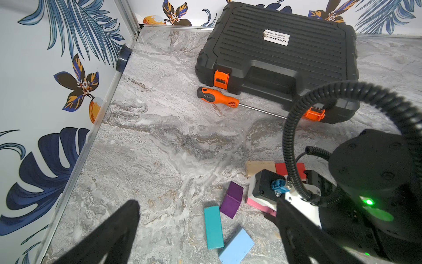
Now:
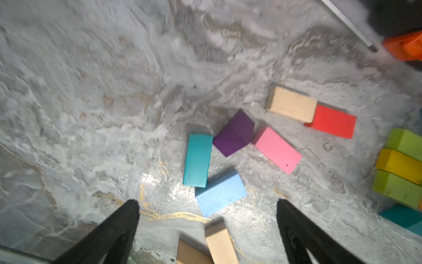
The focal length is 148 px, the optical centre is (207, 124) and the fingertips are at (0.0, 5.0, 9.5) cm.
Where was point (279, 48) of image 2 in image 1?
[241, 138]
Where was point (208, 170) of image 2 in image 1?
[222, 233]
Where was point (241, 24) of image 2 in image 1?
[216, 134]
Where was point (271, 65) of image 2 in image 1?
[240, 149]
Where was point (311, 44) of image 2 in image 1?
[258, 130]
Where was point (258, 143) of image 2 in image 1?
[249, 200]
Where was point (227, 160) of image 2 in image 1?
[233, 221]
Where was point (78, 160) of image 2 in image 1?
[135, 252]
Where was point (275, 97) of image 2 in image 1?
[248, 167]
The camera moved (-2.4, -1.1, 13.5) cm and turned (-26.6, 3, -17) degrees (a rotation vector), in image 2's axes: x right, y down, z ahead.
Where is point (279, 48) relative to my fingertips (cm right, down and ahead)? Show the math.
In image 1: (241, 138)
Lens distortion: small
Without the rotation = (241, 138) rotated by (26.6, -3, 17) degrees = (239, 77)
Shift in x = 239 - 279 = -40 px
Pixels from centre = 239 - 207 = 32 px
Depth = (focal length · move right - pixels from centre · move ahead) / shift = (148 · (-2.4) - 32 · 13.5) / (-40) = (-355.2 - 432) / (-40) = -787.2 / (-40) = 19.7 cm
Right of the camera ≈ 9.5 cm
Down from the camera ≈ -9.5 cm
From the fingertips = (right, down, depth) - fingertips = (9.5, -9.5, 19.7) - (0.0, 5.0, 9.5) = (9.5, -14.5, 10.2) cm
Would the fingertips close on that exact spot? no
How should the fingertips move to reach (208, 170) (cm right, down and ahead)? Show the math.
In image 1: (222, 233)
Lens distortion: small, but non-square pixels can throw off triangulation
Estimated depth ≈ 18.3 cm
Right of the camera ≈ 0.0 cm
Down from the camera ≈ 5.3 cm
From the fingertips = (right, down, depth) - fingertips = (0.0, 5.3, 18.3) - (0.0, 5.0, 9.5) = (0.0, 0.3, 8.8) cm
Would the fingertips close on that exact spot? no
